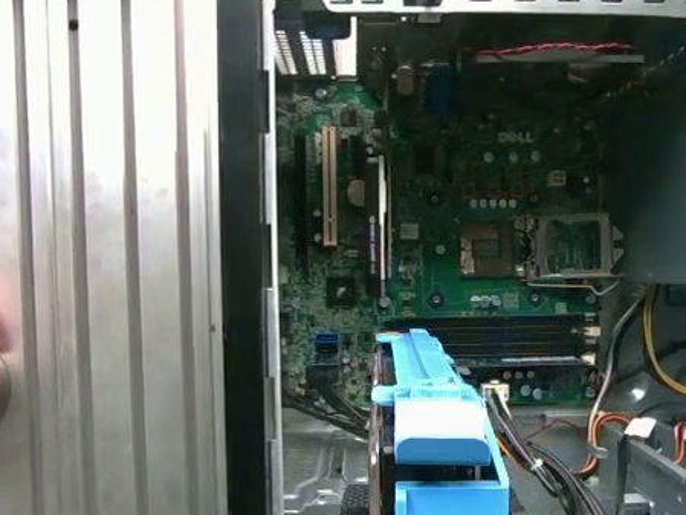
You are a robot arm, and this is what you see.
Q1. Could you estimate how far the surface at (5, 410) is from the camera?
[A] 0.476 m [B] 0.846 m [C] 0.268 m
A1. A

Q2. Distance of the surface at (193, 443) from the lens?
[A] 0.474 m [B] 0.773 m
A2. A

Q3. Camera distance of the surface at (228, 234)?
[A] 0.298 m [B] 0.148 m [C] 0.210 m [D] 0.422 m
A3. A

